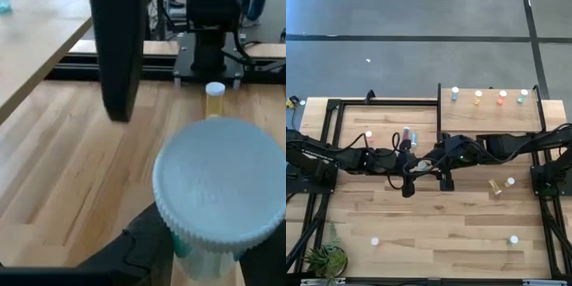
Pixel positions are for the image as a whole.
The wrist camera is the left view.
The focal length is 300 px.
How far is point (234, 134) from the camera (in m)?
0.07
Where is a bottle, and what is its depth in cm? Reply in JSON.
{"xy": [221, 200], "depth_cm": 5.9}
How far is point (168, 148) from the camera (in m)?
0.07
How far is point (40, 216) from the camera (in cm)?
33.2
